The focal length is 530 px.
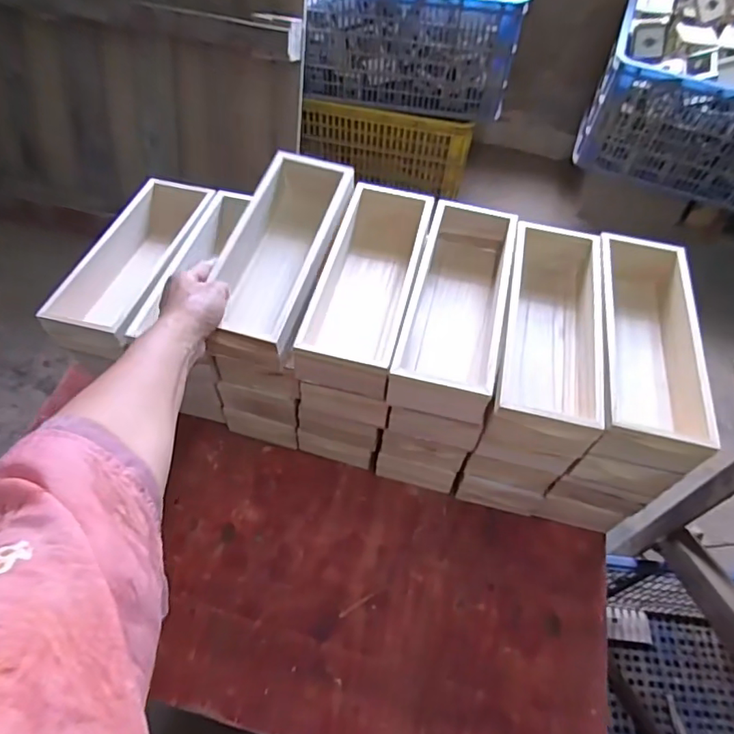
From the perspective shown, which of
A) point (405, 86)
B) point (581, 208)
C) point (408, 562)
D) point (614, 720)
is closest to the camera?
point (408, 562)

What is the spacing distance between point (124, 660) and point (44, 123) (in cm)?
175.3

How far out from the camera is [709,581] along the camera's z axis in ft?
2.131

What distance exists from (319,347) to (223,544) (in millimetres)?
279

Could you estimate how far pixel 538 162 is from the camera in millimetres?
1789

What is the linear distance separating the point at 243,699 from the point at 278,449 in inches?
11.73

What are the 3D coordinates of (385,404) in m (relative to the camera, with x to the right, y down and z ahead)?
(0.020, 0.041, 0.584)

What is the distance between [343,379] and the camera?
56.5 cm

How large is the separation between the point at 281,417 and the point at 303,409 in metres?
0.045

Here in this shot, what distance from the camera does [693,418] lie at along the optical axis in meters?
0.569

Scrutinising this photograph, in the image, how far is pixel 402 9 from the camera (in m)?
1.288

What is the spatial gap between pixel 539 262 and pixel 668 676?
0.848m

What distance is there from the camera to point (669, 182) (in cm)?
149.7

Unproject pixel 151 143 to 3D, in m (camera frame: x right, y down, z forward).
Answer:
(-0.607, -0.628, 1.502)

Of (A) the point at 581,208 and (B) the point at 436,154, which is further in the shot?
(A) the point at 581,208

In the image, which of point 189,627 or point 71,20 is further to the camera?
point 71,20

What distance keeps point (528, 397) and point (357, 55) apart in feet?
3.923

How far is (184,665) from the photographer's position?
580 mm

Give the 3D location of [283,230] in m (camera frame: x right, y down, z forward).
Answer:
(-0.113, -0.184, 0.722)

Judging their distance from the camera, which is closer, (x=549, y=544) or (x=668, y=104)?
(x=549, y=544)

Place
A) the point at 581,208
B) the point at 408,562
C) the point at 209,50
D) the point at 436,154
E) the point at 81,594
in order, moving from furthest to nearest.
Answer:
the point at 581,208 > the point at 436,154 > the point at 209,50 > the point at 408,562 > the point at 81,594

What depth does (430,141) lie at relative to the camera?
5.152 feet

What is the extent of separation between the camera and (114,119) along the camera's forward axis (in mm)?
1482
